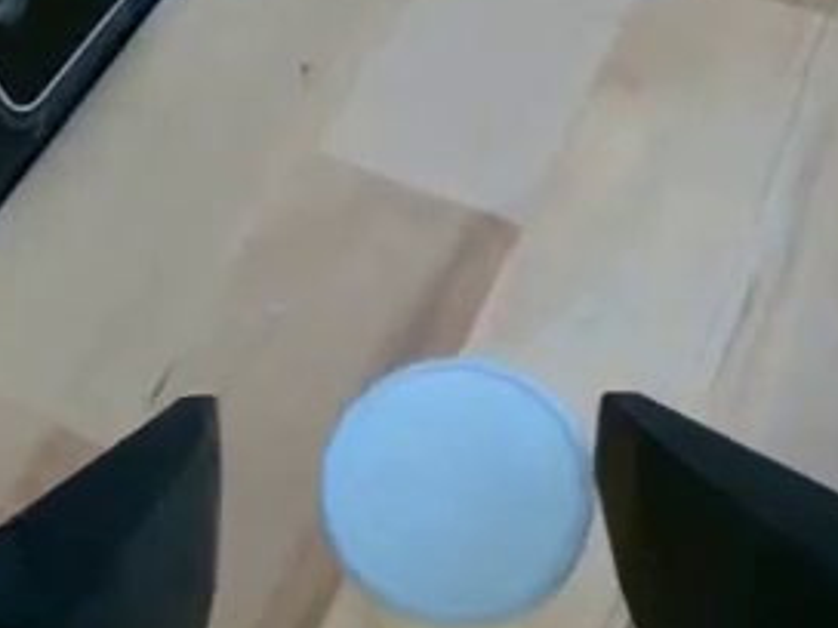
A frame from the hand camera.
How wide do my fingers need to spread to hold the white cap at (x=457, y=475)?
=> To fit around the white cap at (x=457, y=475), the fingers should spread 2.6 cm.
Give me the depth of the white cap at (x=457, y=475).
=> The image puts the white cap at (x=457, y=475) at a depth of 9.8 cm.
